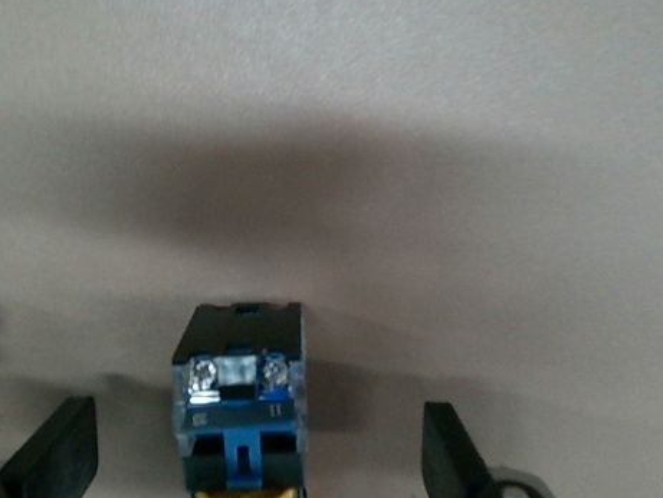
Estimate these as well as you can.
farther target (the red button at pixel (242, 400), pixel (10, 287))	Pixel (10, 287).
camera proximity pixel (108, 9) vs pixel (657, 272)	Pixel (108, 9).
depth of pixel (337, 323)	15.8 cm.
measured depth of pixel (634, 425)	16.9 cm.
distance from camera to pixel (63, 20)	13.4 cm.
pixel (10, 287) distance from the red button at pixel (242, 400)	7.8 cm.
